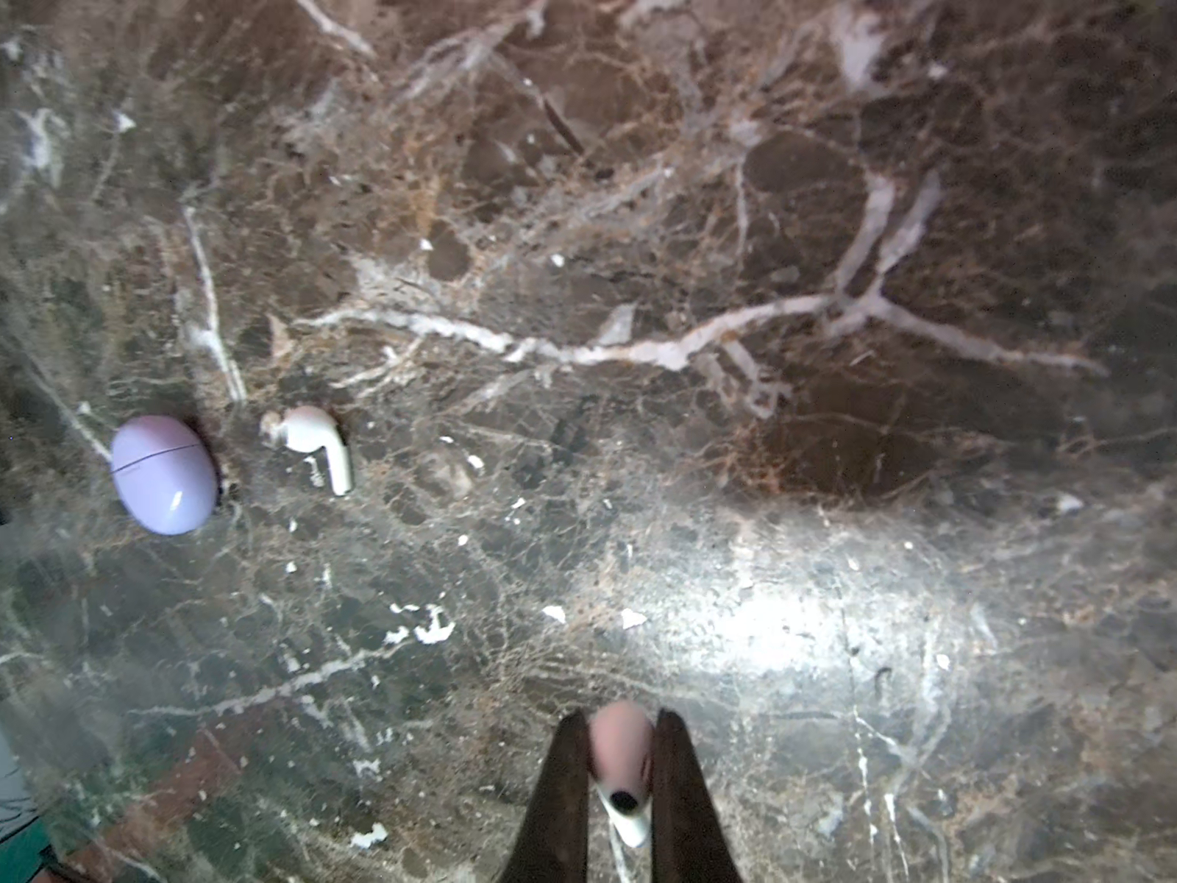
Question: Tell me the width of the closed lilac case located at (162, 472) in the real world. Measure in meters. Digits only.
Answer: 0.044

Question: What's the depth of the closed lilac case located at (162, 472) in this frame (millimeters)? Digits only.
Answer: 206

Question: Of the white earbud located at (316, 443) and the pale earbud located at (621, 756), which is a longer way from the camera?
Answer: white earbud

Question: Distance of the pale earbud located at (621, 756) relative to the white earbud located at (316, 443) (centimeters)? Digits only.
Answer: 15.6

